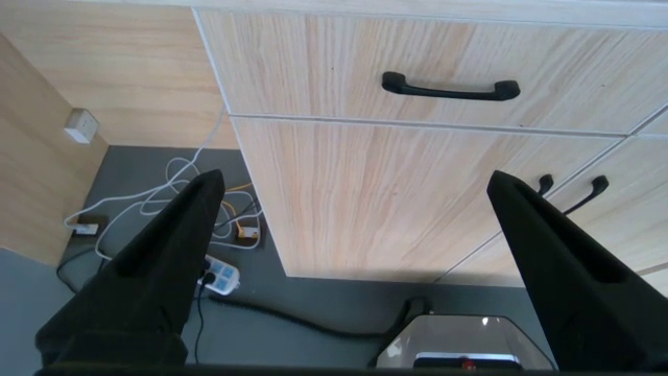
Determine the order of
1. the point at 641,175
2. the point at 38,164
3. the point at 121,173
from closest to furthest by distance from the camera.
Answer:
1. the point at 641,175
2. the point at 38,164
3. the point at 121,173

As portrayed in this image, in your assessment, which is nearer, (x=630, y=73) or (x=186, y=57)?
(x=630, y=73)

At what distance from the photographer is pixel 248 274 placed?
1025mm

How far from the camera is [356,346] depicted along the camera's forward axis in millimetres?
948

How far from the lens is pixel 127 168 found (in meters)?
1.15

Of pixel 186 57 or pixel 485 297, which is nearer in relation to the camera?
pixel 186 57

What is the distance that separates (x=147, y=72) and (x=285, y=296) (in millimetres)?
722

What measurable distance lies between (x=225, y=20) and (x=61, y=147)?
1031mm

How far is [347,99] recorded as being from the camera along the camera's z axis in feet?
1.11

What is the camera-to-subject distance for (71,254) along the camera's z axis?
3.379ft

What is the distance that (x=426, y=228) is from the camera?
0.63 meters

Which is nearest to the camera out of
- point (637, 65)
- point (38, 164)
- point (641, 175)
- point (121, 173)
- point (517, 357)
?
point (637, 65)

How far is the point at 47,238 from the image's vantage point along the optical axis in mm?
973

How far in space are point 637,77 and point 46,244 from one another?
4.271 ft

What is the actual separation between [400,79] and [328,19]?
0.280ft

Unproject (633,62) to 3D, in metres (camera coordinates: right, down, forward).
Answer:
(0.249, -0.108, 0.286)

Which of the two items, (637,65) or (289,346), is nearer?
(637,65)

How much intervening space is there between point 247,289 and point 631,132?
924 millimetres

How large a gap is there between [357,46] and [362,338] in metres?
0.86

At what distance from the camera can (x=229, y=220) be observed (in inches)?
42.69

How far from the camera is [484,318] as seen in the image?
826 millimetres

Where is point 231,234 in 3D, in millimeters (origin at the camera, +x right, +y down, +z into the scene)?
(-321, 133, 1071)

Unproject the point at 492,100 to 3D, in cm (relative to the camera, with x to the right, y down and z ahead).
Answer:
(14.7, -8.5, 31.8)
